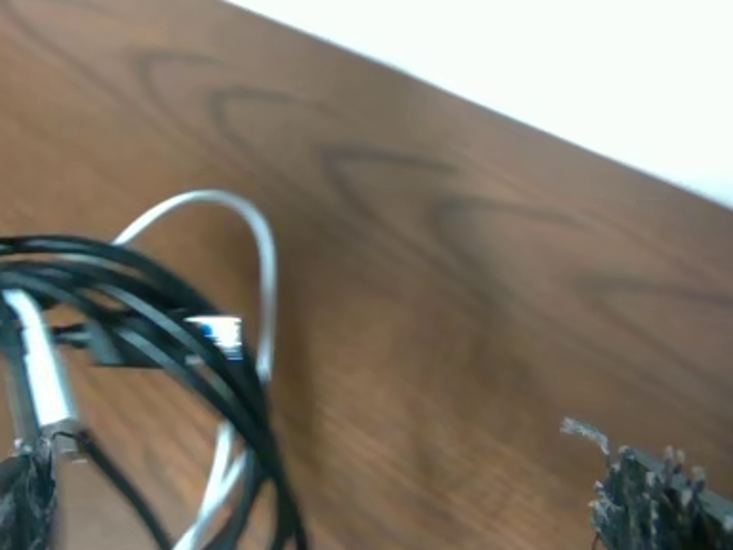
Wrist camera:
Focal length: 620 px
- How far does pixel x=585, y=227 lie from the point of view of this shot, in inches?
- 16.8 inches
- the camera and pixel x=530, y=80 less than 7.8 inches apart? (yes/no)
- No
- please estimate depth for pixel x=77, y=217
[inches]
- 17.1 inches
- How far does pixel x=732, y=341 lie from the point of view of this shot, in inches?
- 15.0 inches
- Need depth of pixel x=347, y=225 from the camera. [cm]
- 42.8 centimetres
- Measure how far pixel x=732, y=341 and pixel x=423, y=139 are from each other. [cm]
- 23.8 centimetres
